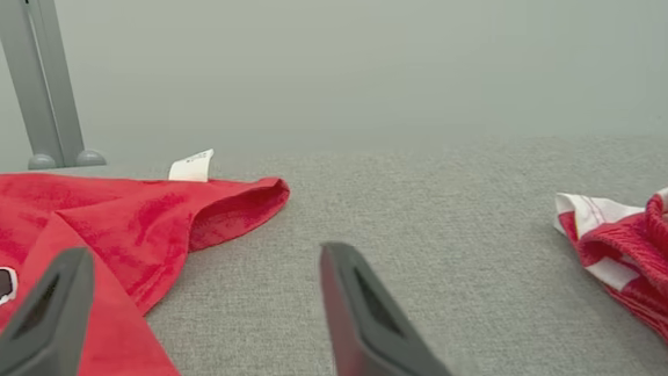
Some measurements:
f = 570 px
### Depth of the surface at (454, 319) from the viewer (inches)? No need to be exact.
11 inches

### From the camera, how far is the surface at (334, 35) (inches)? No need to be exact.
27 inches

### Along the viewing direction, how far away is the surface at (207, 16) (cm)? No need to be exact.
65 centimeters

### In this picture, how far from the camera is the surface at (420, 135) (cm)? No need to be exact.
77 centimeters

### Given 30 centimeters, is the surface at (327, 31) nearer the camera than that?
No

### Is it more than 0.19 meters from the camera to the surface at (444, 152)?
Yes

